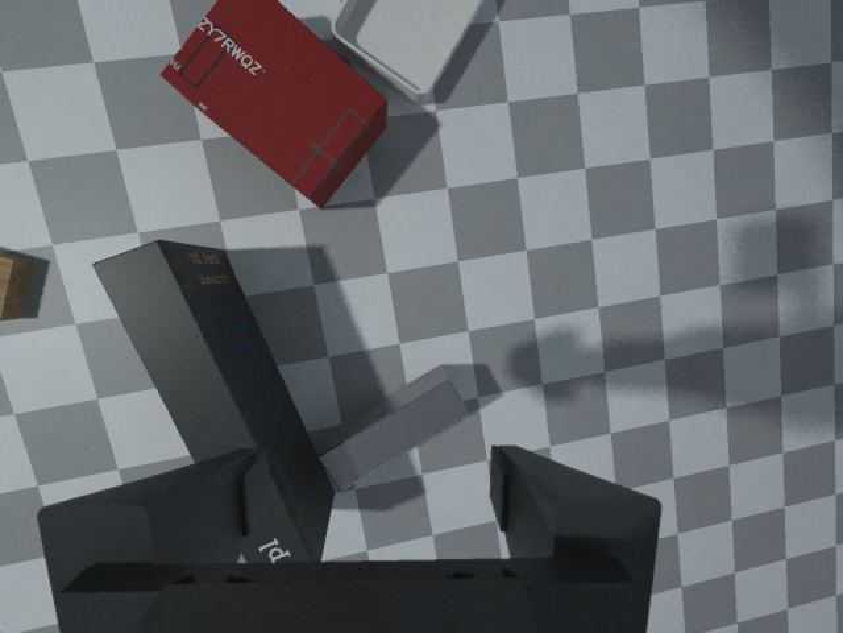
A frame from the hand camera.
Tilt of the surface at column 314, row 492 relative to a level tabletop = 90°
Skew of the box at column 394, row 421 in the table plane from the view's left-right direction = 29°
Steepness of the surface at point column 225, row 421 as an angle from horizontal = 0°
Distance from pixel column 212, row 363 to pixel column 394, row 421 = 9.7 centimeters
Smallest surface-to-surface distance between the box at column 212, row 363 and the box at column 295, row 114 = 5.4 centimeters
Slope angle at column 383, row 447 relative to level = 0°
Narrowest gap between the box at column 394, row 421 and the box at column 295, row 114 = 12.0 centimeters
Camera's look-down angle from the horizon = 81°
